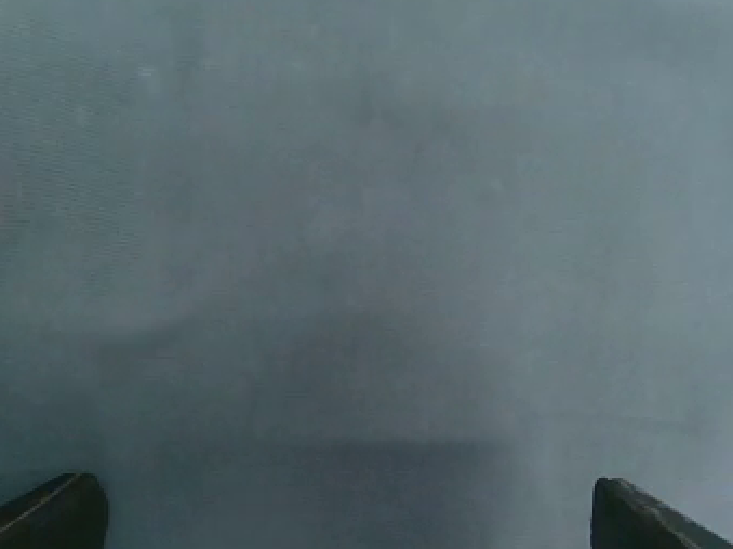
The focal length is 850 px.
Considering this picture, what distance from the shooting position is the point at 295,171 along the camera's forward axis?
0.153 m

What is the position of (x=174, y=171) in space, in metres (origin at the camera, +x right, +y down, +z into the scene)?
(-0.033, -0.017, 0.147)

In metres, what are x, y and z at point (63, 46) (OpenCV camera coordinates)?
(-0.048, -0.036, 0.140)

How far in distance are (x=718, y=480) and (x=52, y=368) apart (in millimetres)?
150

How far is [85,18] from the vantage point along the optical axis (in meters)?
0.140

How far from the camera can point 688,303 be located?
184 millimetres

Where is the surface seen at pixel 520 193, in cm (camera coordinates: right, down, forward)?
(3.0, -1.6, 16.7)

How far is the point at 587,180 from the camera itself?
0.171 meters

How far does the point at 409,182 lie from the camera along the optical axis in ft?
0.526

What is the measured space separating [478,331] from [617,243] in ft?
0.117

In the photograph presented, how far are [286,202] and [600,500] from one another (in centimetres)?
7.6

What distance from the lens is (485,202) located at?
0.166 metres

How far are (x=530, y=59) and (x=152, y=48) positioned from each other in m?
0.070

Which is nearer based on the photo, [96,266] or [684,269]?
[96,266]

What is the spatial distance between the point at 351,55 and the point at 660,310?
8.6 centimetres

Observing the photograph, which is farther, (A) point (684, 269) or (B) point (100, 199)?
(A) point (684, 269)

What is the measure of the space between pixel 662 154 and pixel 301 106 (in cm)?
7.7

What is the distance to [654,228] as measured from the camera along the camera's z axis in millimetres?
178

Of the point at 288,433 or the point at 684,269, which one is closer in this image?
the point at 288,433

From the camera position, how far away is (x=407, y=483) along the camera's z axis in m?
0.169

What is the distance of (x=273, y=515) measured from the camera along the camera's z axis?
161mm
